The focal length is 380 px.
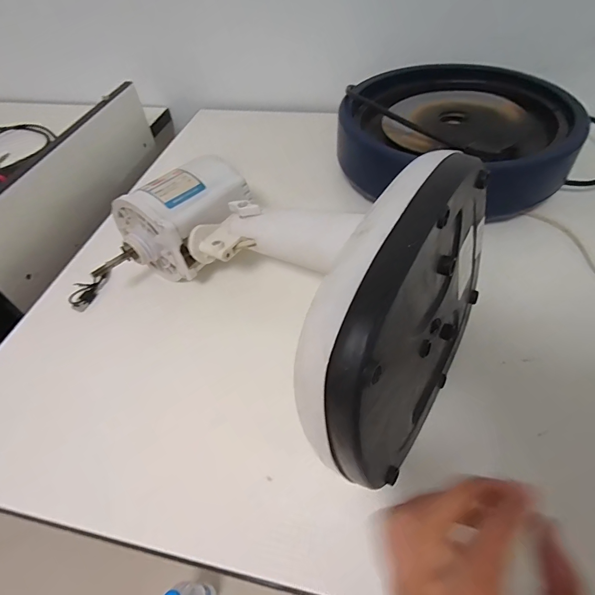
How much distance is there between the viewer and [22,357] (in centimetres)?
38.8

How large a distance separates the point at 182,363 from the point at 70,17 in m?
0.80

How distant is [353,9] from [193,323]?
2.426ft

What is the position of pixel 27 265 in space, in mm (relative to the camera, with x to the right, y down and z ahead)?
(-353, -42, 490)

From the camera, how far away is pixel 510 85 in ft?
1.81

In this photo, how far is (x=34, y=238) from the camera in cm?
50.6

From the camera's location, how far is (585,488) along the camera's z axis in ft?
0.98

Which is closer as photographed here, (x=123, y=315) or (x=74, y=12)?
(x=123, y=315)

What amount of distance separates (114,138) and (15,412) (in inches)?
17.98

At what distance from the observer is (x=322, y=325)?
0.576 ft

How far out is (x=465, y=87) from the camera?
1.887 feet

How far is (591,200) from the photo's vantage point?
1.620 feet

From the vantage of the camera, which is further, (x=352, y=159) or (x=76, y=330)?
(x=352, y=159)

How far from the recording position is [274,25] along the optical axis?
809 mm

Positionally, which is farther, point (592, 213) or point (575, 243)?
point (592, 213)

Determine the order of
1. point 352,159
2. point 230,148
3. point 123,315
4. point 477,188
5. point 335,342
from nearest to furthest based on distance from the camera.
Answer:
1. point 335,342
2. point 477,188
3. point 123,315
4. point 352,159
5. point 230,148

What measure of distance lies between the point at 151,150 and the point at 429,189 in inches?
24.80

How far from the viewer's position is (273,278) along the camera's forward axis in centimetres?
44.6

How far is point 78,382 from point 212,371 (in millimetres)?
136

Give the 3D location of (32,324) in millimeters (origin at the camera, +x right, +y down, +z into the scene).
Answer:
(-287, 29, 407)

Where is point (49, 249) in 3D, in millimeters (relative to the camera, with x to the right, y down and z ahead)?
(-350, -68, 528)

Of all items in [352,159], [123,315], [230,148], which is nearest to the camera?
[123,315]

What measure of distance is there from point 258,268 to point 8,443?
0.29m
